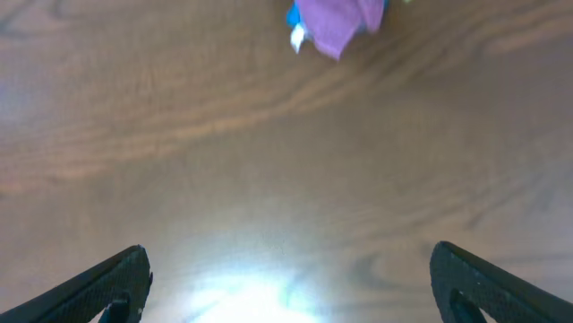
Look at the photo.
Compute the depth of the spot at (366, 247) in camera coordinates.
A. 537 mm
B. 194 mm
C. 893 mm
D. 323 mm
D
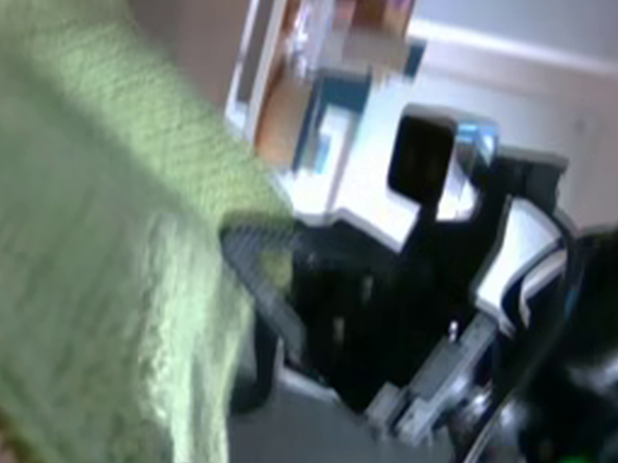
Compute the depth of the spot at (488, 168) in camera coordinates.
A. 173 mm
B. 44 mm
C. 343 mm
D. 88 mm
C
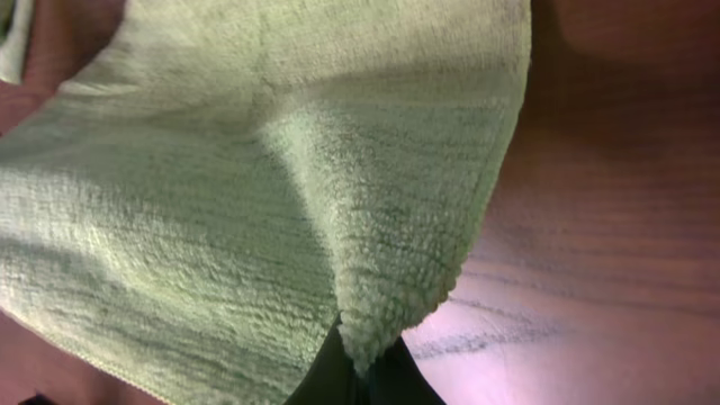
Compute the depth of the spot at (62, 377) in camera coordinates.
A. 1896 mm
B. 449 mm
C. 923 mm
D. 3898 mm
B
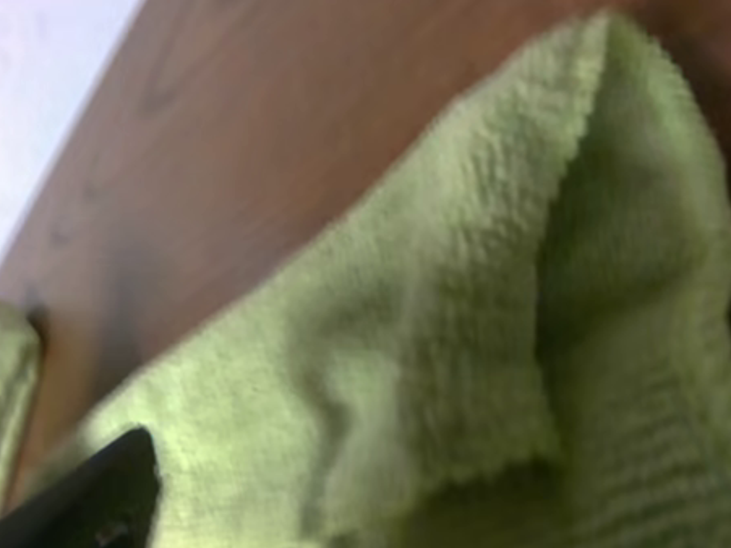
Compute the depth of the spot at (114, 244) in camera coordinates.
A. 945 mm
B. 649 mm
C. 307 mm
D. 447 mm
C
